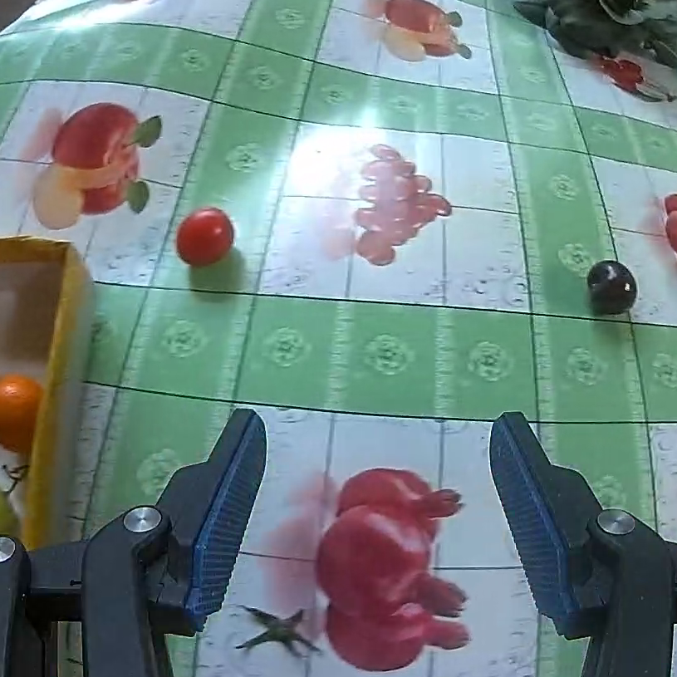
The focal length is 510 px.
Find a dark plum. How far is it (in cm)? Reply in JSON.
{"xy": [612, 285], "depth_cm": 24.8}
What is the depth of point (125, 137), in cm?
28.2
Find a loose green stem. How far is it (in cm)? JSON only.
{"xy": [279, 630], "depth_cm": 17.4}
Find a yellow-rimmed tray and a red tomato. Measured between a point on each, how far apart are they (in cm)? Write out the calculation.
Yellow-rimmed tray: pixel (66, 291), depth ≈ 19.9 cm
Red tomato: pixel (206, 234), depth ≈ 24.8 cm
Gap across the image ≈ 6.0 cm
Depth gap = 24.8 − 19.9 = 4.9 cm
Straight-line distance = √(gap across the image² + depth gap²) = √(6.0² + 4.9²) = 7.7 cm
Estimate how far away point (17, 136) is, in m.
0.27
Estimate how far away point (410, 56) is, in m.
0.37
